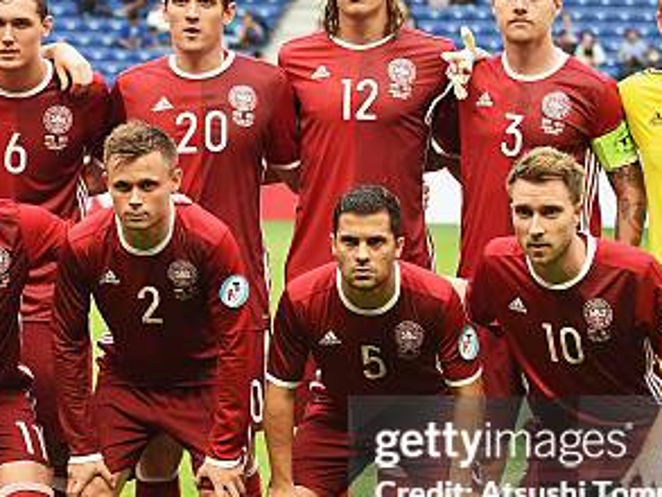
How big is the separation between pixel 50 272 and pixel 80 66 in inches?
29.6

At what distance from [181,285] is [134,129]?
57 centimetres

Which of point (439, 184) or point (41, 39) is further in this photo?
point (439, 184)

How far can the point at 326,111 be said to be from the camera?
7.64 metres

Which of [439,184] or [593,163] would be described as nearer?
[593,163]

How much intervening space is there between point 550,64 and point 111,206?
162cm

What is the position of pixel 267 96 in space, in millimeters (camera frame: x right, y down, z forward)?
(-225, -542, 7657)

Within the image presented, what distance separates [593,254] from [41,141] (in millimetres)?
2174

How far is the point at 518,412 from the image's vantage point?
708 centimetres

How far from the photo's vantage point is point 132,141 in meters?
6.81

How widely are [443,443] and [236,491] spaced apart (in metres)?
0.70

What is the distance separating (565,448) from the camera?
6878mm

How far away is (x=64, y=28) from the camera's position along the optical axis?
32.7 metres

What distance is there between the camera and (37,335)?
7689 mm

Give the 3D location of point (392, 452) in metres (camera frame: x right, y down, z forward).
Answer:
(0.20, 0.67, 7.05)

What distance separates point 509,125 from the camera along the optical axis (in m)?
7.41

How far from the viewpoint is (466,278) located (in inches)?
294

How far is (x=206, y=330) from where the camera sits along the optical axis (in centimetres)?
725

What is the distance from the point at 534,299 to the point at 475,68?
1.13 meters

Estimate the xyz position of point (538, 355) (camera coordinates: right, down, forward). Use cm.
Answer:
(66, 34, 689)
